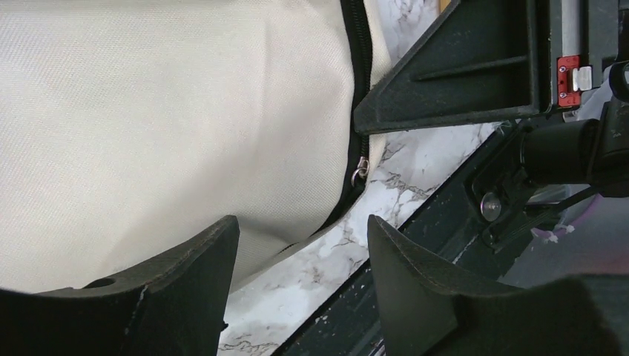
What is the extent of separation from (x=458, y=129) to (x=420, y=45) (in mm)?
184

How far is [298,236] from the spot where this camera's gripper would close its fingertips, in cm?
3.3

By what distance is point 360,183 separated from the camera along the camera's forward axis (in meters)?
0.170

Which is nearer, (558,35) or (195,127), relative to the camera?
(558,35)

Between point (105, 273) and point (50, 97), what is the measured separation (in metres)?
0.084

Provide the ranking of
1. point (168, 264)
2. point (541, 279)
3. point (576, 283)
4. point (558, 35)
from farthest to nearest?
point (541, 279) > point (558, 35) > point (168, 264) > point (576, 283)

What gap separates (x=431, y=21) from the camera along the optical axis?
0.298 meters

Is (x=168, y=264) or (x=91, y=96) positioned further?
(x=91, y=96)

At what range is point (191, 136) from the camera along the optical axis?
0.158 meters

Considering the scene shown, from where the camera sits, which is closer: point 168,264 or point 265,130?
point 168,264

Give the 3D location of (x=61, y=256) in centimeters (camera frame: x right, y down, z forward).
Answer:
(-11.8, 3.4, 14.6)

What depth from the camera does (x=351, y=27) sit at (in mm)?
171

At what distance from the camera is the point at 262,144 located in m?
0.165

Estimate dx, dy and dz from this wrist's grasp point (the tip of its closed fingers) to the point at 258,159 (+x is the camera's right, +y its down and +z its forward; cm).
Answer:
(-2.3, -3.0, 1.6)

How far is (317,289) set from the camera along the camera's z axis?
0.245 metres

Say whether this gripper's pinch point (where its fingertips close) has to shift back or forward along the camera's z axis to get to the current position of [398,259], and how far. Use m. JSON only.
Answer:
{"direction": "back", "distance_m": 0.057}

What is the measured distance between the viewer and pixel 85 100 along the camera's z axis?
0.471 feet

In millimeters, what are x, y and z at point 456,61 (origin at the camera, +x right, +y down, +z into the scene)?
(66, -57, 152)

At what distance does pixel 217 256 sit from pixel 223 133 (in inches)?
2.79

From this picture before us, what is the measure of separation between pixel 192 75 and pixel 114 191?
6.7 cm

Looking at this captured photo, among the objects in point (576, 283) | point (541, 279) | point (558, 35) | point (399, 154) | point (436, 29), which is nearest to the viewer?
point (576, 283)

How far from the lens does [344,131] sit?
6.56 inches

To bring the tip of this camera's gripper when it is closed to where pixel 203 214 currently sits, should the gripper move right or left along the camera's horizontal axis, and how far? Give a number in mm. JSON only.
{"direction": "left", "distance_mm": 52}

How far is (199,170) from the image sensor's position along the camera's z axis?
16.1cm

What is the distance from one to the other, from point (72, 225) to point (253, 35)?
125 millimetres

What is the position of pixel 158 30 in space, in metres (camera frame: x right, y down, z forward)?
(-0.075, -0.072, 0.150)

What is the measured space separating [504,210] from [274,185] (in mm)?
273
